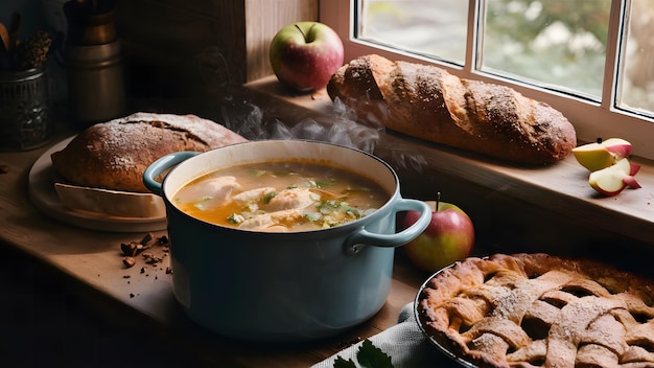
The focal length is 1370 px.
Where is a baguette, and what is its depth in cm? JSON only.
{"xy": [452, 111], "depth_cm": 158.3}
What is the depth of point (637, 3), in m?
1.525
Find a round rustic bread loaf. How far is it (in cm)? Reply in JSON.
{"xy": [135, 148], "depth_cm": 164.5}
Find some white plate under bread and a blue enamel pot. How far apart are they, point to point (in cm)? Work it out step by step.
White plate under bread: at (92, 202), depth ~ 162.6 cm
Blue enamel pot: at (281, 261), depth ~ 135.4 cm
Offset in the image plane ~ 24.0 cm
Depth offset = 162.6 - 135.4 = 27.2 cm
Total distance = sqrt(offset in the image plane**2 + depth offset**2) = sqrt(24.0**2 + 27.2**2) = 36.3 cm
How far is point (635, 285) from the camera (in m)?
1.413
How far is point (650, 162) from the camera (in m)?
1.575
